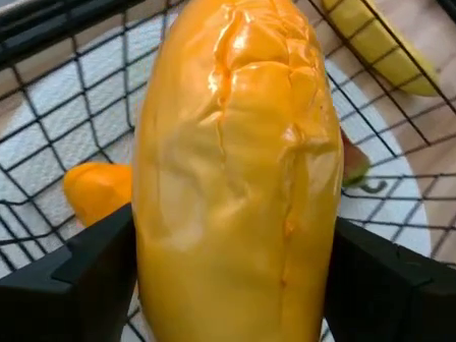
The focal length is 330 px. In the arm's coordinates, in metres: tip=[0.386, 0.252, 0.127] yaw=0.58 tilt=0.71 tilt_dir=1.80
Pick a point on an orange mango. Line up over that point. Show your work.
Orange mango: at (236, 159)
Going straight down, the gripper lands at: (227, 219)
Error right in the picture ≈ -0.016 m, ignoring height (the point only appears right of the landing spot because of the viewpoint)
Error up in the picture ≈ 0.005 m
Picture right, in the arm's axes = (cos(yaw), sin(yaw)) = (cos(0.58), sin(0.58)) = (0.836, 0.548)
Picture up, in the arm's axes = (-sin(yaw), cos(yaw)) = (-0.548, 0.836)
Move = error right · picture right + error up · picture up = -0.016 · (0.836, 0.548) + 0.005 · (-0.548, 0.836) = (-0.016, -0.005) m
Goal = tip + move = (0.386, 0.252) + (-0.016, -0.005) = (0.370, 0.247) m
Length of the move = √((-0.016)² + (-0.005)²) = 0.017 m
Lined up before moving (within 0.02 m)? 0.017 < 0.02, so yes
